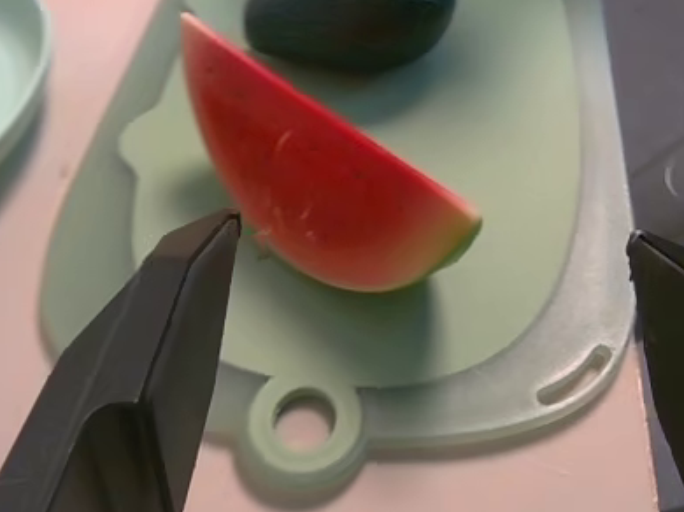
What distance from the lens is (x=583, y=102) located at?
0.942 ft

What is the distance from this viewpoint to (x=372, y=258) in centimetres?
20.6

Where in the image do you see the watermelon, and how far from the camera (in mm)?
(316, 181), 213 mm

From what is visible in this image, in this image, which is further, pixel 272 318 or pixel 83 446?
pixel 272 318

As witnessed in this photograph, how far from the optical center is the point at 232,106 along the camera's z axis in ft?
0.761

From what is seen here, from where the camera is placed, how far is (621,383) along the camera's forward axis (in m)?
0.217

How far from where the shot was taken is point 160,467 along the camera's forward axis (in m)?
0.089

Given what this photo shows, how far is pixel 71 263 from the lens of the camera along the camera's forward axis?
0.260 metres

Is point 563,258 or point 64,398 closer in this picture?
point 64,398

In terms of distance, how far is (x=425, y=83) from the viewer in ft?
0.985

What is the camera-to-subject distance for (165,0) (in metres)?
0.348

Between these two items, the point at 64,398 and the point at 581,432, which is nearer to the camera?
the point at 64,398

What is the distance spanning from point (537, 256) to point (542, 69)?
0.103 meters

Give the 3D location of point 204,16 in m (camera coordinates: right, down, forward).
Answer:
(-0.068, -0.118, 0.337)

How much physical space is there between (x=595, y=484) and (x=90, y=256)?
18.9 centimetres

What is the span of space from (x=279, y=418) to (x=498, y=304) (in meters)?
0.082

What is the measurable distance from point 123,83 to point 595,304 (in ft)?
0.734

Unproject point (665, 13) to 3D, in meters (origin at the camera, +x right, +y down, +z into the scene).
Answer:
(0.782, -0.587, 1.592)
